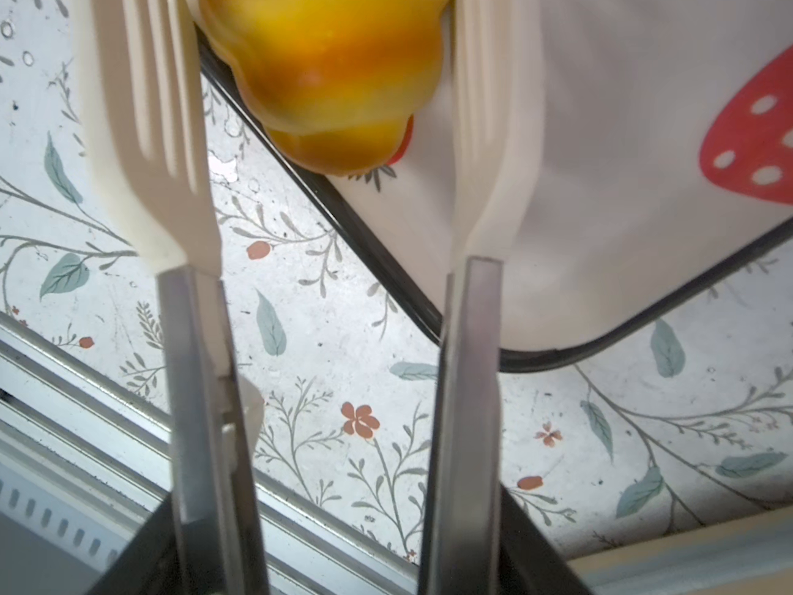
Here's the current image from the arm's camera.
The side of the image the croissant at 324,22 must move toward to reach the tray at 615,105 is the right.
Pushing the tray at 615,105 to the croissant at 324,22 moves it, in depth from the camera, closer
